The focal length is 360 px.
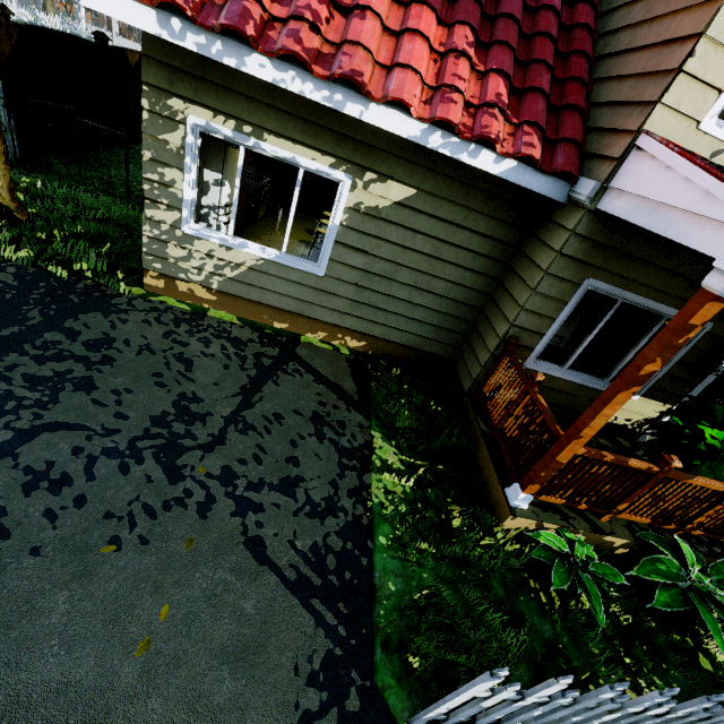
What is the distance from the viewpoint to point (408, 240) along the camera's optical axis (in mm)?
5012

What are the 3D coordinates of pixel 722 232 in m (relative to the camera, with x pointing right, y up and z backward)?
(2.58, 0.93, -2.59)

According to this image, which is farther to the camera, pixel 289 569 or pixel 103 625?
pixel 289 569

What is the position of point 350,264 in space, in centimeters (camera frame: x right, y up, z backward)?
(-17, 141, -520)

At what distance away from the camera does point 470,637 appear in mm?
3145

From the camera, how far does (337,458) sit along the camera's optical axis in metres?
4.12

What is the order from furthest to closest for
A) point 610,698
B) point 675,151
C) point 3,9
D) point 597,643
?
point 3,9, point 597,643, point 675,151, point 610,698

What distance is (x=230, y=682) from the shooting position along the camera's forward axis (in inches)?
95.7

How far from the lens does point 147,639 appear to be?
245 cm

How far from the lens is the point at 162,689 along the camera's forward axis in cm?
230

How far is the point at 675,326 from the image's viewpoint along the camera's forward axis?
8.98ft

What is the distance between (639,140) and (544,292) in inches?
65.7

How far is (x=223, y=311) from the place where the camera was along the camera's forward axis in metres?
5.66

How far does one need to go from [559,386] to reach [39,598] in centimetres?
599

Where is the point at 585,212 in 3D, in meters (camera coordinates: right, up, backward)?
(2.45, 1.65, -3.97)

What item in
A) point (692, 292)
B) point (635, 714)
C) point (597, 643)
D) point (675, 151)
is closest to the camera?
point (635, 714)

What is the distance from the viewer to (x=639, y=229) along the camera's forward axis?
4.05 m

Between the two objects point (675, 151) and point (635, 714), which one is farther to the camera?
point (675, 151)

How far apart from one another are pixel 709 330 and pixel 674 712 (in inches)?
176

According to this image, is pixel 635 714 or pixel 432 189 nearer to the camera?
pixel 635 714

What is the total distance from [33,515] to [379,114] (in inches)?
187

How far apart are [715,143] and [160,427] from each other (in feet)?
20.5

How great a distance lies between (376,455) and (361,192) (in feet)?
10.9
